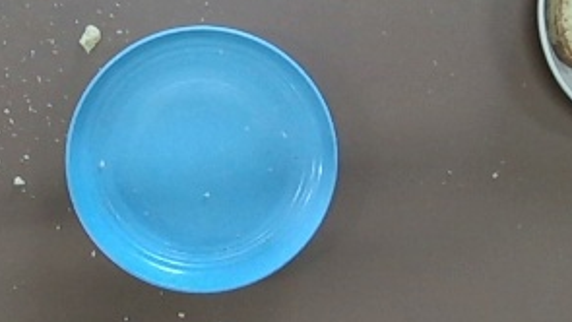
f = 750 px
8cm: is the blue plate wider than that?
=> Yes
